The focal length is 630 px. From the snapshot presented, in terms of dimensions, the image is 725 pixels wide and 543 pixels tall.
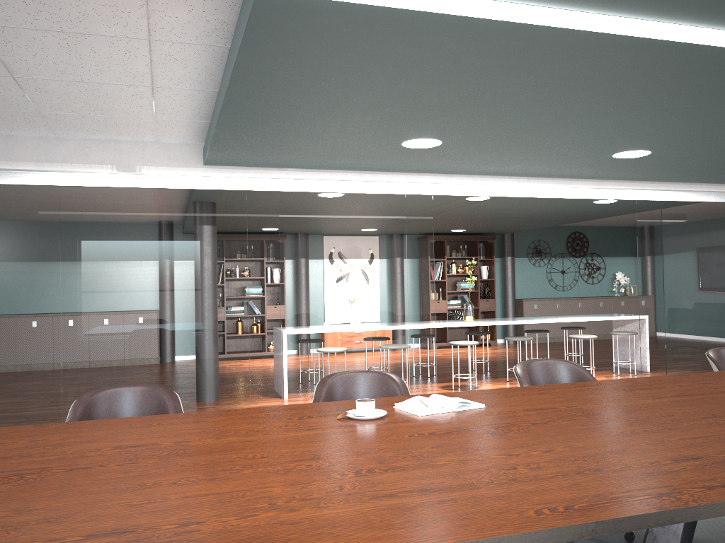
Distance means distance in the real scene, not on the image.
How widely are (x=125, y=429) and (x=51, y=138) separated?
292 cm

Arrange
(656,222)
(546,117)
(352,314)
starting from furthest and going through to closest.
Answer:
(656,222) > (352,314) > (546,117)

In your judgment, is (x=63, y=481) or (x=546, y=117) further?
(x=546, y=117)

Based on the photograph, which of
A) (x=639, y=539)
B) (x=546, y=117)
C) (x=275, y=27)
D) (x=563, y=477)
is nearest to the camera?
(x=563, y=477)

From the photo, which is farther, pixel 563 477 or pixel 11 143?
pixel 11 143

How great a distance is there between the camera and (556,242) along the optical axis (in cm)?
1227

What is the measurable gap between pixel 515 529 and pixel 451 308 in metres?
9.94

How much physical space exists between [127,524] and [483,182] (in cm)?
439

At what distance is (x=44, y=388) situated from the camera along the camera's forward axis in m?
4.24

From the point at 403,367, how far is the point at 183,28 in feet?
10.6

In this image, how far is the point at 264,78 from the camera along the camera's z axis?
104 inches

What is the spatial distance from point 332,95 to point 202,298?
2212 millimetres

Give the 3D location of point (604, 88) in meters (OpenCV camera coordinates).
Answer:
(1.11, -0.84, 2.87)

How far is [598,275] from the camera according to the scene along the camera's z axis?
1253 cm

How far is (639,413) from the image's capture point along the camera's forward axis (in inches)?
83.1

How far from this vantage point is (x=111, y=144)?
4.32 m

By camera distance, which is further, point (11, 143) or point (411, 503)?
point (11, 143)

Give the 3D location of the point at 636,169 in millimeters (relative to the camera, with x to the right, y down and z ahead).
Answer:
(2182, -816, 5007)

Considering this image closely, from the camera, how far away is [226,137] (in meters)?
3.66

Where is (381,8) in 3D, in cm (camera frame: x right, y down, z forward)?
(6, -83, 199)

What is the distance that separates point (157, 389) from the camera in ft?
8.43

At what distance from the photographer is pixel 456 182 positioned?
5.10 metres

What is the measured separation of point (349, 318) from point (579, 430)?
311 centimetres
